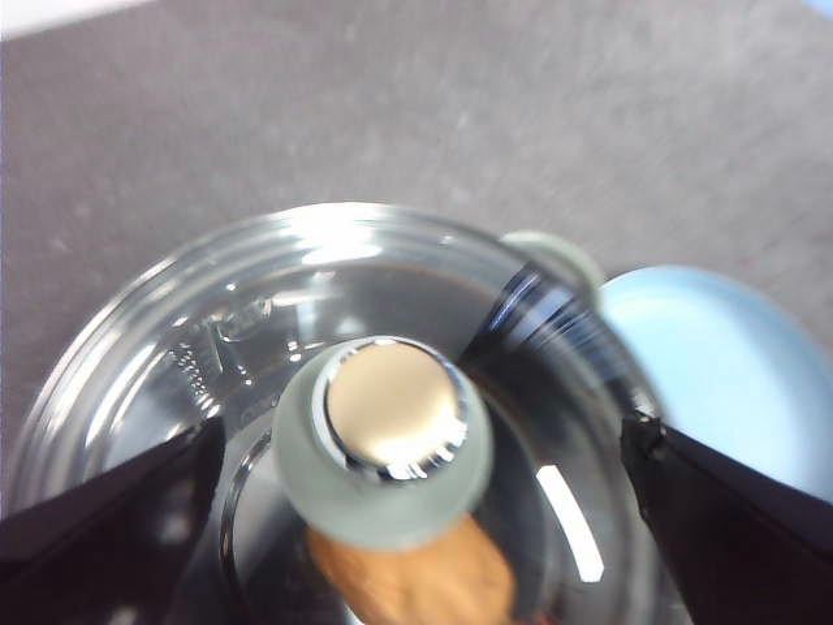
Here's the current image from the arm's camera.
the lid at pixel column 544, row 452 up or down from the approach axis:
down
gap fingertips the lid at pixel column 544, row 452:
0.193 meters
